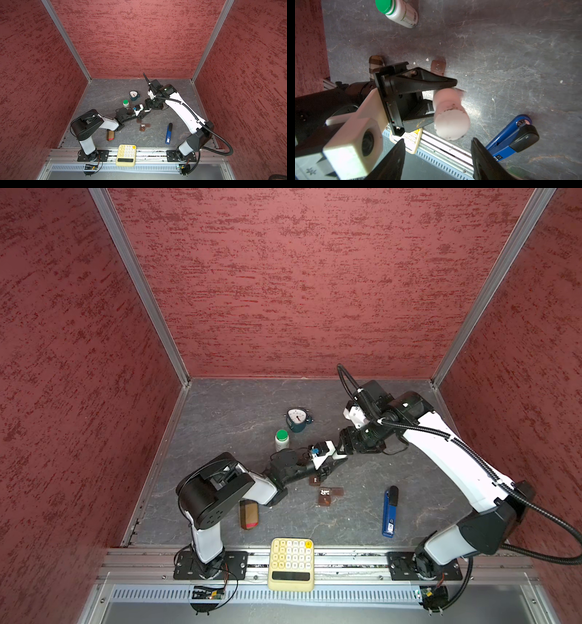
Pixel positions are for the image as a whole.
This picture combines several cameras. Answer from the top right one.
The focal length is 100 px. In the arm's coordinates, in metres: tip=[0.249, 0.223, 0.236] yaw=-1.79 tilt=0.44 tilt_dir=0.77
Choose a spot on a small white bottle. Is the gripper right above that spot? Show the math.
Small white bottle: at (450, 115)
Where the gripper would land: (463, 88)
Error right in the picture ≈ 0.013 m, after correcting for the viewing angle (in raw pixels, the point is left of the landing spot)
Error up in the picture ≈ 0.030 m, after correcting for the viewing angle (in raw pixels, the point is below the landing spot)
Picture right, in the arm's axes = (cos(yaw), sin(yaw)) = (cos(-1.79), sin(-1.79)) = (-0.217, -0.976)
Picture up, in the arm's axes = (-sin(yaw), cos(yaw)) = (0.976, -0.217)
Move = error right · picture right + error up · picture up = 0.013 · (-0.217, -0.976) + 0.030 · (0.976, -0.217) = (0.026, -0.019) m
Goal = tip + move = (0.249, 0.223) + (0.026, -0.019) = (0.275, 0.204) m
Distance to move = √(0.026² + (-0.019)²) = 0.032 m
Lined up (within 0.02 m)? 0.032 ≥ 0.02, so no
